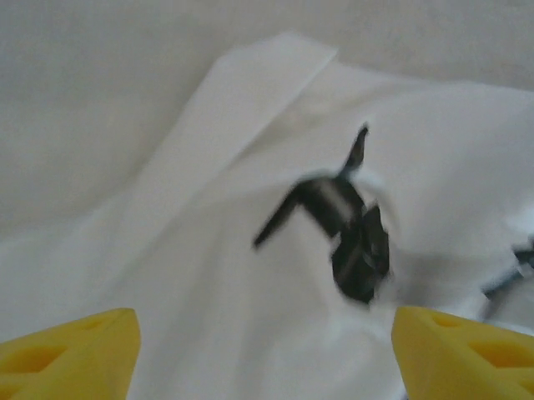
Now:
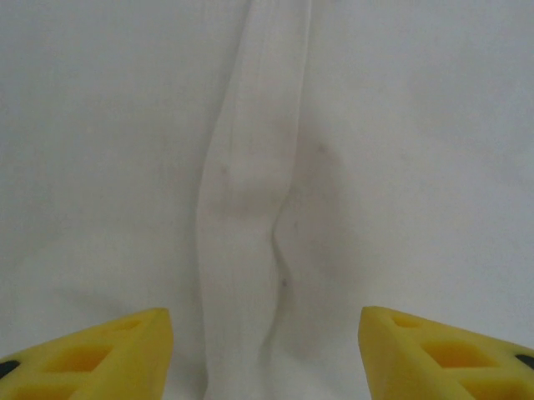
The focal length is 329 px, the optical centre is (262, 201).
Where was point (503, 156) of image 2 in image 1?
[209, 146]
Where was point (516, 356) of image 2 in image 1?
on the gripper
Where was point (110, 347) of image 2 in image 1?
on the gripper
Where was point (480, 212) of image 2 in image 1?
[204, 185]
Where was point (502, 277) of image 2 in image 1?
[235, 226]
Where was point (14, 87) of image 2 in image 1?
out of view
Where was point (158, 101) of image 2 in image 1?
out of view
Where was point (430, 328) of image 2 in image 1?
on the gripper
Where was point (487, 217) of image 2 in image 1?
[211, 188]
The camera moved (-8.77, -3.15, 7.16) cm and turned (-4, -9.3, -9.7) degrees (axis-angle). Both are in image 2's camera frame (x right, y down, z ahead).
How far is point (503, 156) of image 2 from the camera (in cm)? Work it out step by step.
Match in image 1: (209, 146)
Lens distortion: small
With the camera's turn undone = (209, 146) rotated by (4, 9.3, 9.7) degrees = (274, 119)
Shift in x = 274 - 503 = -229 px
Pixels from centre = 274 - 262 = 12 px
Depth = (focal length × move right - pixels from centre × move ahead) / shift = (329 × (-8.77) - 12 × 7.16) / (-229) = (-2885.33 - 85.92) / (-229) = -2971.25 / (-229) = 13.0 cm
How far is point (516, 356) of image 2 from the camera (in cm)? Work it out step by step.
Match in image 1: it moves with the camera, so can't triangulate
Depth ≈ 6.4 cm
